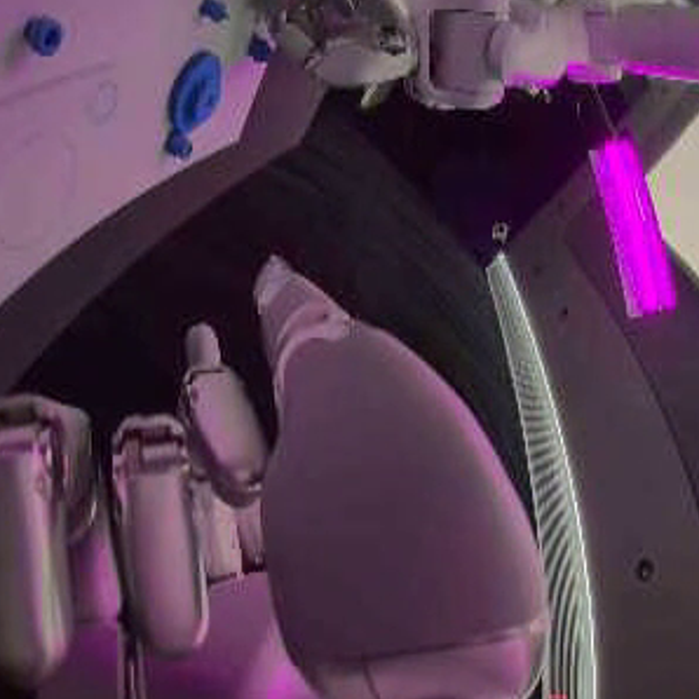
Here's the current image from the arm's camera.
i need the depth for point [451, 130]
about 7.9 feet
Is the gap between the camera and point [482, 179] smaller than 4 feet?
no
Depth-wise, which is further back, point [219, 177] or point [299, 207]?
point [299, 207]
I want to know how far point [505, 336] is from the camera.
about 7.3 feet
